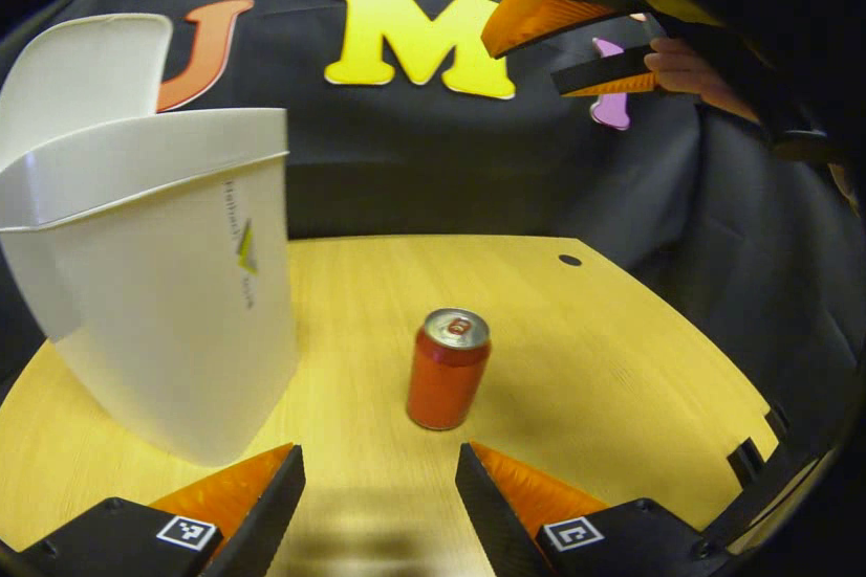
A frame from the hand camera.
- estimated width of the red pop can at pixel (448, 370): 6 centimeters
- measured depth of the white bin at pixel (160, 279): 14 centimeters
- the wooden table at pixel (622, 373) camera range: 36 centimeters
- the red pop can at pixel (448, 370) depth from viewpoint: 24 centimeters
